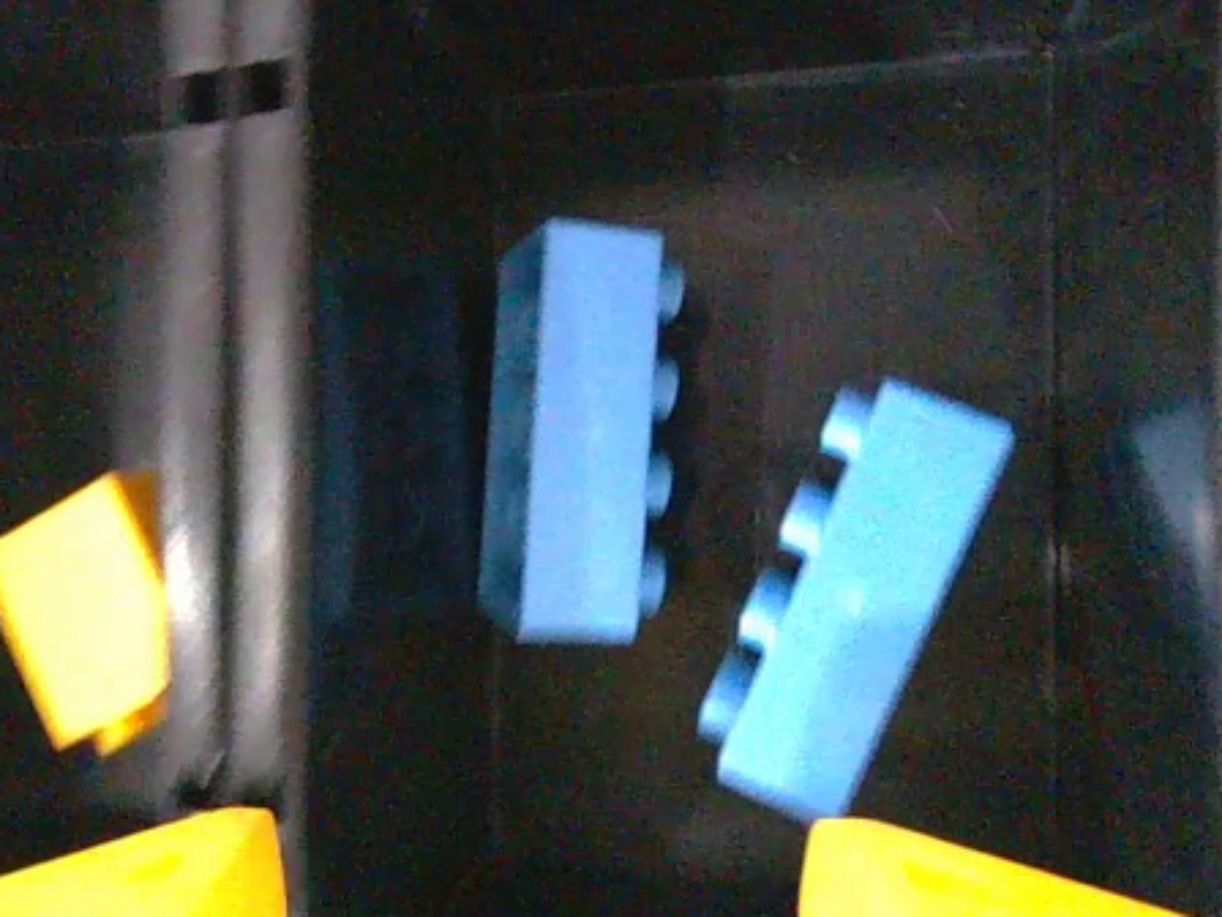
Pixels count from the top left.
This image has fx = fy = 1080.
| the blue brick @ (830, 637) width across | 2.0cm. |
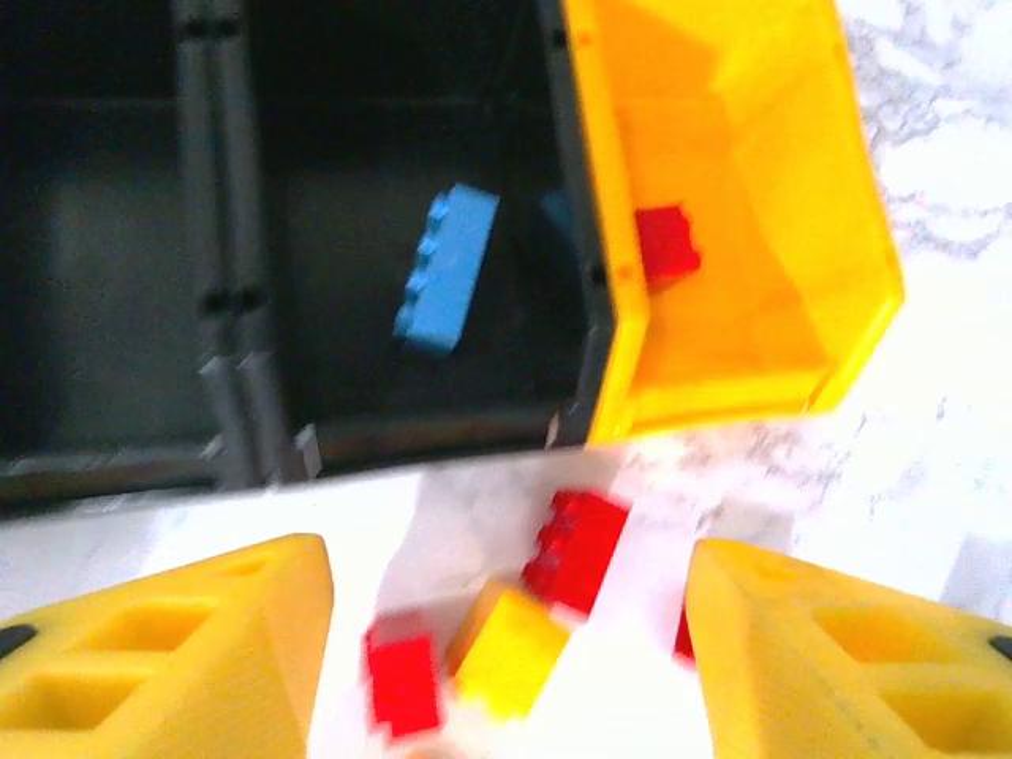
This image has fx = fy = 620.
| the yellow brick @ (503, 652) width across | 3.6cm. |
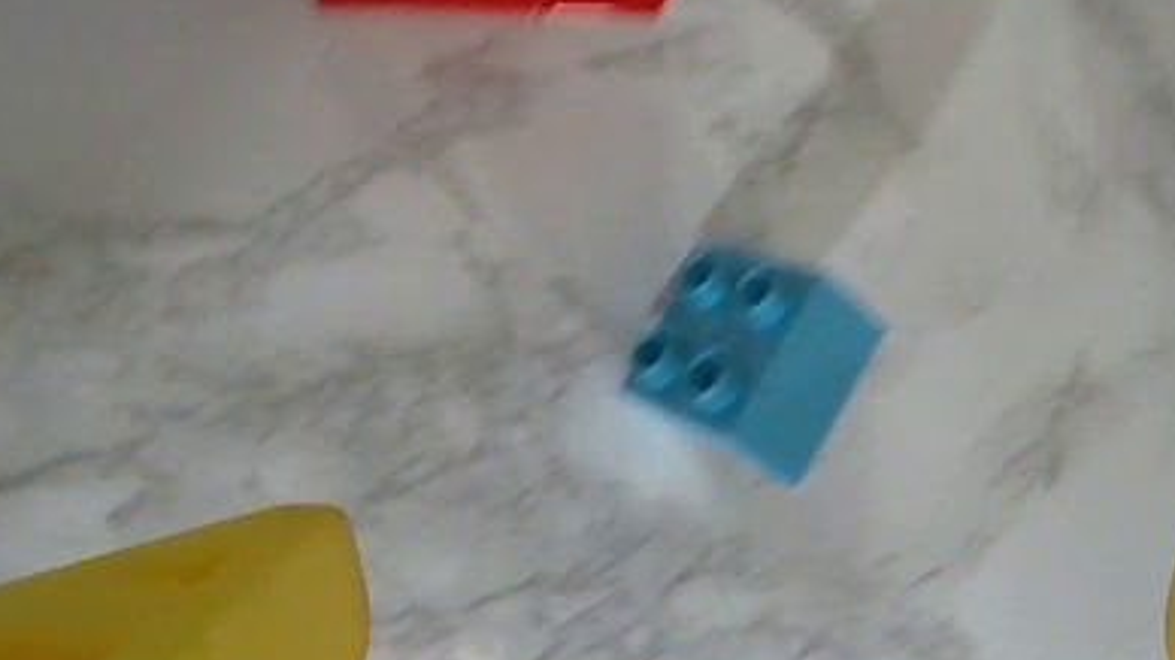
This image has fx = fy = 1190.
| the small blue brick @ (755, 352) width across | 3.7cm. |
